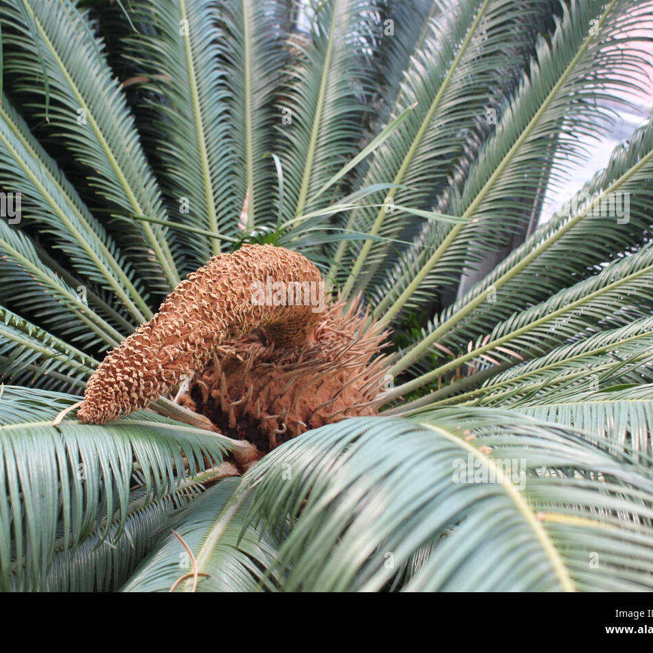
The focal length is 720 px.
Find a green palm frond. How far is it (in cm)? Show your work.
Location: (208, 548)
Edges: (121, 589), (261, 529)
Span in pixels = √((261 − 121)² + (589 − 529)²) = 152 px
True span ≈ 17.7 cm
Depth = focal length × true span ÷ span in pixels = 720 × 17.7 ÷ 152 = 83.8 cm
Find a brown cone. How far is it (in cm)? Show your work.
Location: (201, 328)
Edges: (78, 410), (309, 260)
Span in pixels = √((309 − 78)² + (410 − 260)²) = 275 px
True span ≈ 36.6 cm
Depth = focal length × true span ÷ span in pixels = 720 × 36.6 ÷ 275 = 95.8 cm
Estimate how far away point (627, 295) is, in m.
1.272
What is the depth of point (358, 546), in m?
0.582
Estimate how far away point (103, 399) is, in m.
0.861
